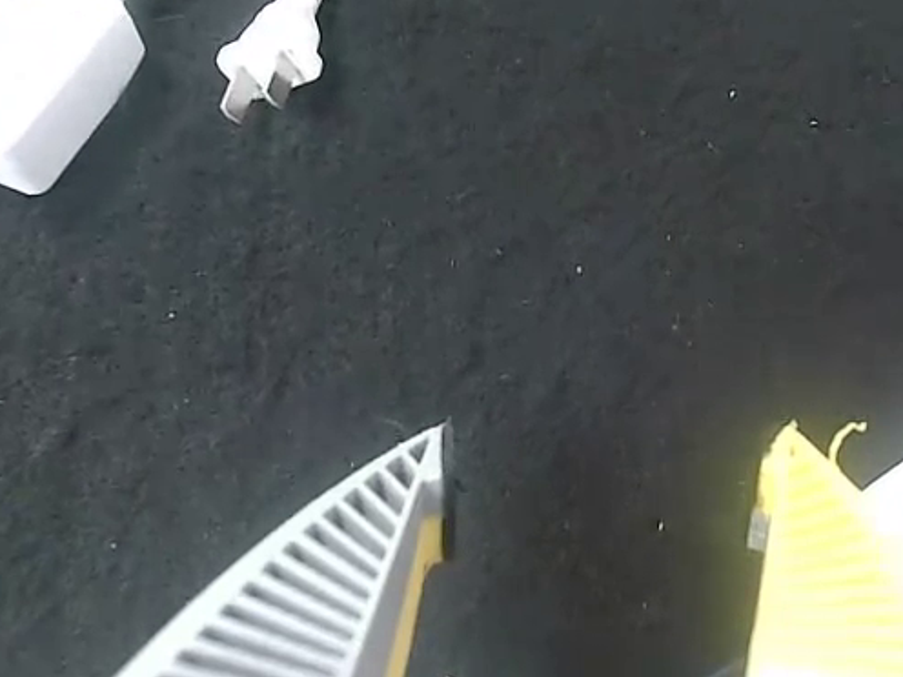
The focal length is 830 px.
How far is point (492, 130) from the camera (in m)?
0.21
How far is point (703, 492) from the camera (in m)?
0.18
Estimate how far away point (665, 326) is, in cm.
19.2
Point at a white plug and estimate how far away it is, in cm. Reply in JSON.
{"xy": [273, 59], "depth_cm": 19.8}
